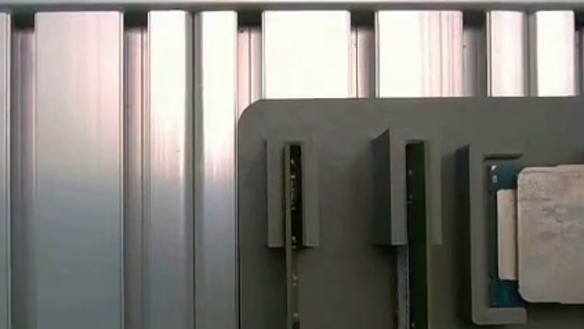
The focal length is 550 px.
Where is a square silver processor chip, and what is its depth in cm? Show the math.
Location: (581, 243)
Endpoints: (581, 165), (581, 303)
Apparent size = 303 - 165 = 138 px
True size ≈ 4.3 cm
Depth = focal length · true size / apparent size = 550 · 4.3 / 138 = 17.1 cm
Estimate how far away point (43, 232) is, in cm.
19.0
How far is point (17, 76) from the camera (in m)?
0.19
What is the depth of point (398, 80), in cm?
19.0
